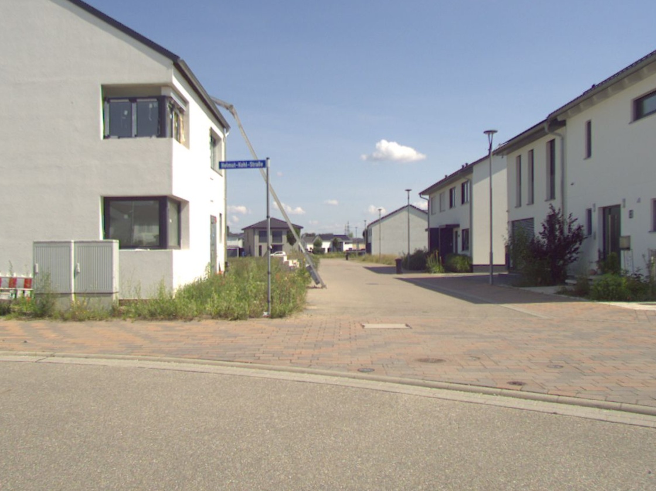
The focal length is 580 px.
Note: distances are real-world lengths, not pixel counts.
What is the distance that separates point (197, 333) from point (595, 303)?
378 inches

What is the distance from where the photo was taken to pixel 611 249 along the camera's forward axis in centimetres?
1906

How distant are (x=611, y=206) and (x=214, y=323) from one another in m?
14.4

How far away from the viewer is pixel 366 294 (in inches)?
708

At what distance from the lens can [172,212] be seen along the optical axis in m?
16.4

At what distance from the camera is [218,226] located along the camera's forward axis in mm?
21283

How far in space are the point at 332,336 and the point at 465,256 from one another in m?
29.3

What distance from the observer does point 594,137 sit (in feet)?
65.3

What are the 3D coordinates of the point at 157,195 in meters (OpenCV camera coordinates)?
(-4.33, -1.23, 14.52)

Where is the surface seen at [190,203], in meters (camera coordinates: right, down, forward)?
(-3.97, -1.16, 16.54)

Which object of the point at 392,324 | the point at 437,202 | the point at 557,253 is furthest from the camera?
the point at 437,202

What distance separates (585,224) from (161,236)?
1429 centimetres

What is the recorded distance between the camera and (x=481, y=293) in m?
18.4

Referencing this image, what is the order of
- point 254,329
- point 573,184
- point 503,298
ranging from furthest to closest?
point 573,184, point 503,298, point 254,329

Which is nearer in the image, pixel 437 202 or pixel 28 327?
pixel 28 327

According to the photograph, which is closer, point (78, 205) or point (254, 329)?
point (254, 329)

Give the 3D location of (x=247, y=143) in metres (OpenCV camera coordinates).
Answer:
(-2.70, -3.32, 19.31)

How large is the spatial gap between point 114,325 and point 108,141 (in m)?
6.42

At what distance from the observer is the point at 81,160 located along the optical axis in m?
14.5

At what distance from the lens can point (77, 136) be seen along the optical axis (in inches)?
571

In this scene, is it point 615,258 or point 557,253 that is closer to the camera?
point 615,258

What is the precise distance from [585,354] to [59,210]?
12.4 m

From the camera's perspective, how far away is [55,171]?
14.5 m
